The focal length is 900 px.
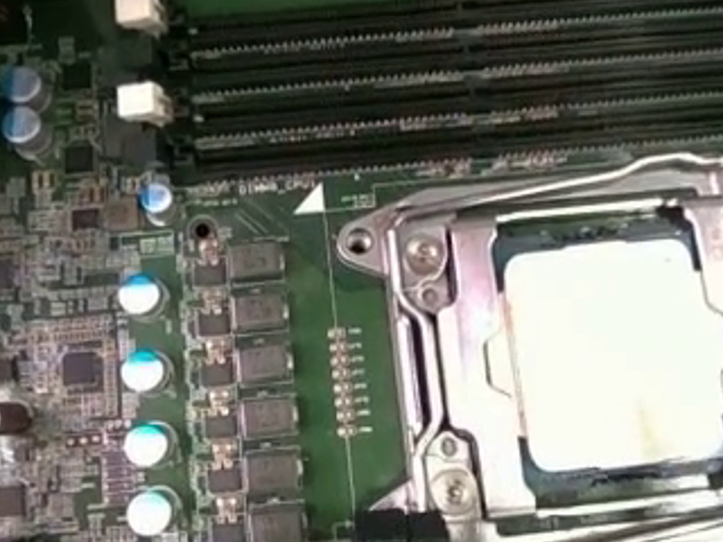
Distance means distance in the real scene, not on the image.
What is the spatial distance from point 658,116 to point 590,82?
16 millimetres

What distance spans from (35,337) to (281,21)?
0.277 feet

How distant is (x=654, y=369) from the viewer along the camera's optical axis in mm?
178

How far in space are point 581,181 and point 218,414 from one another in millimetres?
89

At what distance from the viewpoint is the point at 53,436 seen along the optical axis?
179 millimetres

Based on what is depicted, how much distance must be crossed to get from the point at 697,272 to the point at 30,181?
140mm

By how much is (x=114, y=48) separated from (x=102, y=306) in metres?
0.052

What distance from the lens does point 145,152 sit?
171mm

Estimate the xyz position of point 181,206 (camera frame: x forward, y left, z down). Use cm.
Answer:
(18.8, 3.8, -1.4)

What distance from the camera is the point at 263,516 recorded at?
0.172 meters

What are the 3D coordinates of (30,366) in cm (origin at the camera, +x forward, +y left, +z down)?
(18.1, 6.7, 1.9)

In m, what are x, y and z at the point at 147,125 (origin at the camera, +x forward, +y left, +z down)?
(0.178, 0.043, -0.029)

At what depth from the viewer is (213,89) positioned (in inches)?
7.44

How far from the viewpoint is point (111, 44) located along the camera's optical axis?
0.193m

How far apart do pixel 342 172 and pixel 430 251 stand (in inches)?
1.02

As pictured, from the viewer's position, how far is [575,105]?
0.194 meters

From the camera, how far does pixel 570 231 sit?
0.189 meters

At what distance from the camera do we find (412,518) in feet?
0.500
